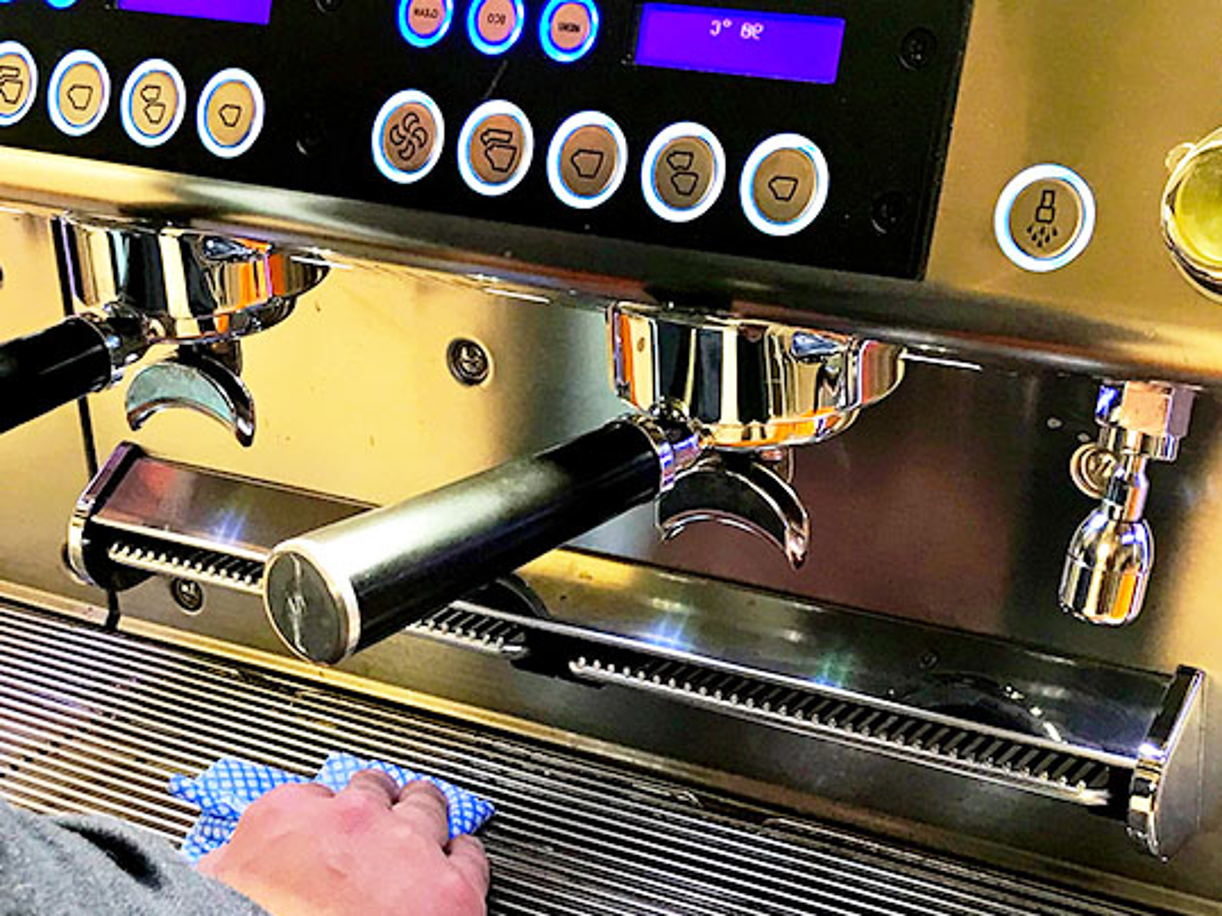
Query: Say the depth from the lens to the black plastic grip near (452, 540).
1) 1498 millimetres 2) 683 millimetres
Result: 2
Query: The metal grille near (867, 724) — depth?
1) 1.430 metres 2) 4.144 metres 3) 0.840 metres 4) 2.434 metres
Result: 3
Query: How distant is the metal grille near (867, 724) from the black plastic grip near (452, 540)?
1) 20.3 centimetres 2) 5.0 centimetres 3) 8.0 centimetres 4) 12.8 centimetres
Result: 1
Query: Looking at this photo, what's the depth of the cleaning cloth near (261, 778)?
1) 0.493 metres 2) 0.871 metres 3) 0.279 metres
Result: 2
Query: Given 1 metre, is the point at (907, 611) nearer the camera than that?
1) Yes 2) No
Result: 1
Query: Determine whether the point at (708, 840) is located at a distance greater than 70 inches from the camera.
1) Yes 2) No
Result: 2
